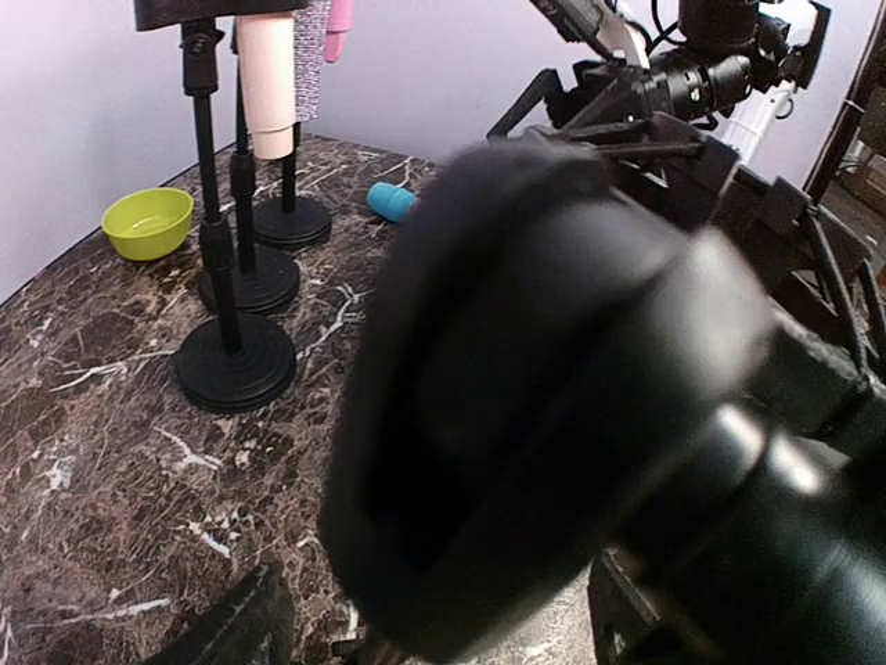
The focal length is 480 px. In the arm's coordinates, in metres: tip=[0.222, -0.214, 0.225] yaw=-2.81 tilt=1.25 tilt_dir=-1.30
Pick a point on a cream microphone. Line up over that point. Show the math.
Cream microphone: pixel (266, 35)
Going straight down, the gripper lands: below the image
Offset right in the image ≈ -0.103 m
Offset up in the image ≈ 0.239 m
Image right, in the arm's axes = (cos(yaw), sin(yaw)) = (cos(-2.81), sin(-2.81)) = (-0.946, -0.326)
Image up, in the arm's axes = (-sin(yaw), cos(yaw)) = (0.326, -0.946)
Move = offset right · image right + offset up · image up = -0.103 · (-0.946, -0.326) + 0.239 · (0.326, -0.946) = (0.175, -0.193) m
Goal = tip + move = (0.222, -0.214) + (0.175, -0.193) = (0.397, -0.407) m
Distance to move = √(0.175² + (-0.193)²) = 0.261 m
Lined up to begin with (within 0.02 m)? 0.261 ≥ 0.02, so no
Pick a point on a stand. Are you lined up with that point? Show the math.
Stand: pixel (236, 363)
Going straight down, the gripper lands: below the image
Offset right in the image ≈ -0.139 m
Offset up in the image ≈ 0.231 m
Image right, in the arm's axes = (cos(yaw), sin(yaw)) = (cos(-2.81), sin(-2.81)) = (-0.946, -0.326)
Image up, in the arm's axes = (-sin(yaw), cos(yaw)) = (0.326, -0.946)
Move = offset right · image right + offset up · image up = -0.139 · (-0.946, -0.326) + 0.231 · (0.326, -0.946) = (0.207, -0.173) m
Goal = tip + move = (0.222, -0.214) + (0.207, -0.173) = (0.429, -0.387) m
Distance to move = √(0.207² + (-0.173)²) = 0.270 m
Lined up (within 0.02 m)? 0.270 ≥ 0.02, so no
